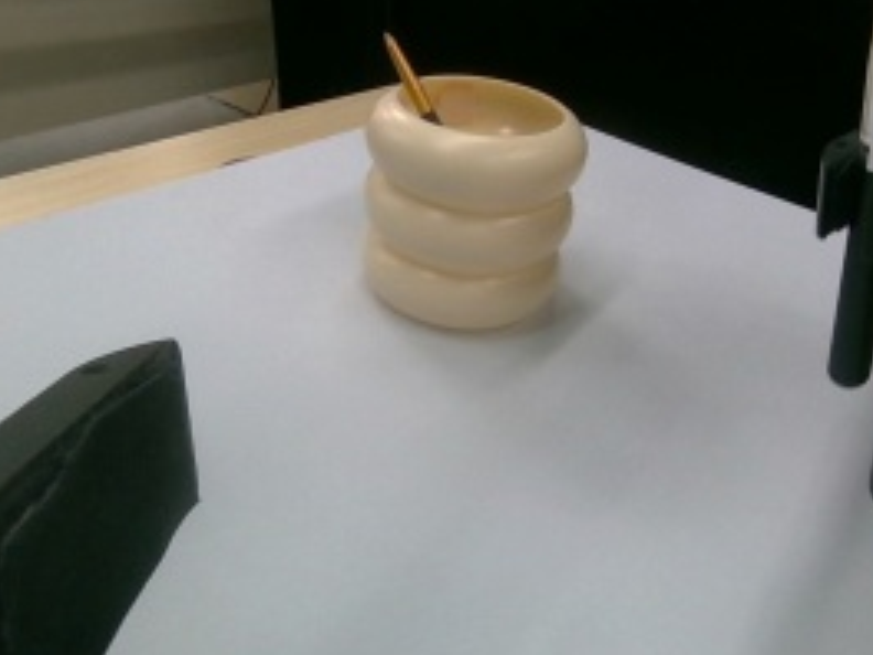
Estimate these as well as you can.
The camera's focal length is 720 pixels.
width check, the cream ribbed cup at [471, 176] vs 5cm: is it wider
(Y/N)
Y
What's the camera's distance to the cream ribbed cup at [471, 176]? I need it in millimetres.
299
